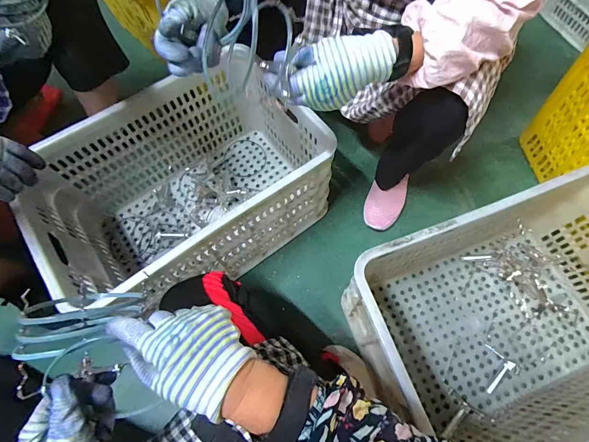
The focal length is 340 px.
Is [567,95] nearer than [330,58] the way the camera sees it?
No

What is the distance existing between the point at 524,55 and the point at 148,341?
146.1 centimetres

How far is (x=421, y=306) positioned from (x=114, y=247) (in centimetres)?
75.4

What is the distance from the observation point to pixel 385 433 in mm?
304

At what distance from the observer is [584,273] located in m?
0.727

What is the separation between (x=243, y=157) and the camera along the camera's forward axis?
951 mm

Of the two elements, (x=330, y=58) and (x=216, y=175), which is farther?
(x=216, y=175)

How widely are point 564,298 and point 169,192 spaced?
995 mm

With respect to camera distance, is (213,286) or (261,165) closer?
(213,286)

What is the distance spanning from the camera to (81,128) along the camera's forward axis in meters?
0.668

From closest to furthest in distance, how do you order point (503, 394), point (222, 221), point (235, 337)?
1. point (235, 337)
2. point (222, 221)
3. point (503, 394)

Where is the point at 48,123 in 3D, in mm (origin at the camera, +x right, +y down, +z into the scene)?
(-702, -280, 1014)

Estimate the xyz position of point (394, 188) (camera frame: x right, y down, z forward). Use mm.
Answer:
(258, -83, 867)

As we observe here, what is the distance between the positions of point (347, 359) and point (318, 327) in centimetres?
10.8

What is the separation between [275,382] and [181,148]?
2.253ft

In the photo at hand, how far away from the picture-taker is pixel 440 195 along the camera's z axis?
2.855 feet

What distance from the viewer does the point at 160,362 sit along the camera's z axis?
0.979 feet

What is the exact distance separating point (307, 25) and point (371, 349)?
655mm

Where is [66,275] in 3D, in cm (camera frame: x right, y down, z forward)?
(-39.2, 9.3, 61.7)

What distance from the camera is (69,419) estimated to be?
339mm

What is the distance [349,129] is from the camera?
99.8 cm

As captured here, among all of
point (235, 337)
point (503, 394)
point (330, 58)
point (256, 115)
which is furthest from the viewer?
point (256, 115)

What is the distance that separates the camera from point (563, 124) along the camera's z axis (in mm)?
756
